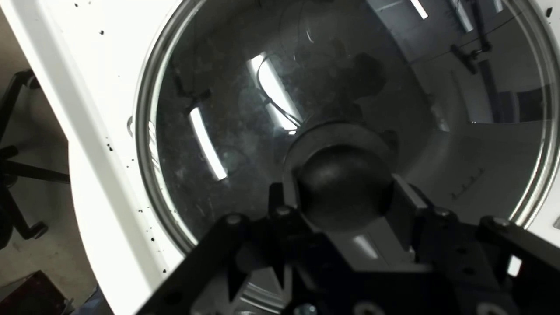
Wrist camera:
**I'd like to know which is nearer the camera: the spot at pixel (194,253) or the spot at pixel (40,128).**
the spot at pixel (194,253)

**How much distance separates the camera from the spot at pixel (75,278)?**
1.712 m

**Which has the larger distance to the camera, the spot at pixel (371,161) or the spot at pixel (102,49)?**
the spot at pixel (102,49)

